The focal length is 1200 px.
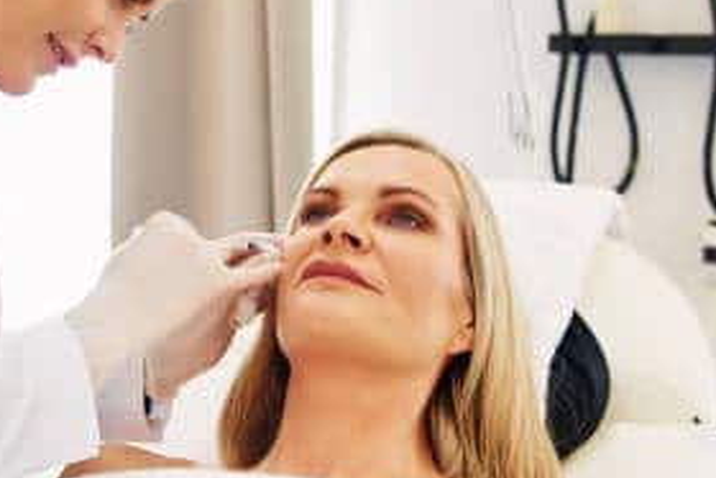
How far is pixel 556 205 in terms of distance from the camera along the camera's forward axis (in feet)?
5.53

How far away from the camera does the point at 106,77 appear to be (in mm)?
2738

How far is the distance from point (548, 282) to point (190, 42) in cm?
106

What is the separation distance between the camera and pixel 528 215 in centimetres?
165

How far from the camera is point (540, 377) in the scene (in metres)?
1.45

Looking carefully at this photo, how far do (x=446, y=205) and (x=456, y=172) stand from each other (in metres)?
0.05

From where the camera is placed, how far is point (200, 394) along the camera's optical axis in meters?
1.59

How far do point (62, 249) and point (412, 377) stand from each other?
167 cm

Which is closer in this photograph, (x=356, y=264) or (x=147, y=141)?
(x=356, y=264)

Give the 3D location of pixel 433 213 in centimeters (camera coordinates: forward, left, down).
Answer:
(138, -9, -3)

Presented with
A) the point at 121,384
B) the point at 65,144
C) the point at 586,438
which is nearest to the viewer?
the point at 121,384

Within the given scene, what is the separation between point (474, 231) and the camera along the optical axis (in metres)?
1.40

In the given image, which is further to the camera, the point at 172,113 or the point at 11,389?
the point at 172,113

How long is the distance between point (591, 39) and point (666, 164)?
0.26 metres

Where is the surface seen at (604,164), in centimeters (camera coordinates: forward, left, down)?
(218, -44, -13)

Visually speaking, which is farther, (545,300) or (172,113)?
(172,113)

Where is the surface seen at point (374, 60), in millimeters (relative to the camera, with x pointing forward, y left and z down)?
(2354, -32, -354)

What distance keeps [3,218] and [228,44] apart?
0.96 meters

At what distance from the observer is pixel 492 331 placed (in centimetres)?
137

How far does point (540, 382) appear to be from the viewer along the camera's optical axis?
4.75ft

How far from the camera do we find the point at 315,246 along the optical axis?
53.1 inches

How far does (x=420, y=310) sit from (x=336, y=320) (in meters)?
0.10

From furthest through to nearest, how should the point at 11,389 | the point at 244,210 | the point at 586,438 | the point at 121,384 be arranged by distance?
the point at 244,210 → the point at 586,438 → the point at 121,384 → the point at 11,389
